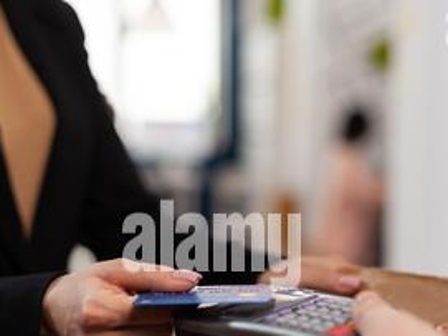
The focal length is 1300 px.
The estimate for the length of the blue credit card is 8.2cm.
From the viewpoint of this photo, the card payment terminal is 74.5cm away.
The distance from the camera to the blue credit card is 77.2cm.
